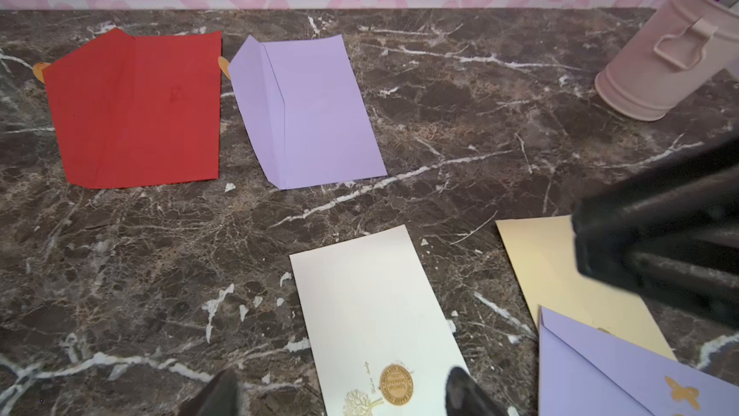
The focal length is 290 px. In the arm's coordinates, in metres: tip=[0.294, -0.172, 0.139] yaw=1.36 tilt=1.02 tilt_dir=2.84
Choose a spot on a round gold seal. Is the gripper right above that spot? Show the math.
Round gold seal: at (395, 383)
Going straight down, the gripper lands at: (316, 394)
Gap right in the image ≈ 0.058 m
Gap up in the image ≈ 0.006 m
Image right, in the arm's axes = (cos(yaw), sin(yaw)) = (cos(1.36), sin(1.36)) = (0.209, 0.978)
Image up, in the arm's axes = (-sin(yaw), cos(yaw)) = (-0.978, 0.209)
Move = gap right × image right + gap up × image up = 0.058 × (0.209, 0.978) + 0.006 × (-0.978, 0.209) = (0.006, 0.058) m
Target = tip + move = (0.294, -0.172) + (0.006, 0.058) = (0.300, -0.114) m
Length of the move = √(0.006² + 0.058²) = 0.058 m
Lined up (within 0.02 m)? 0.058 ≥ 0.02, so no
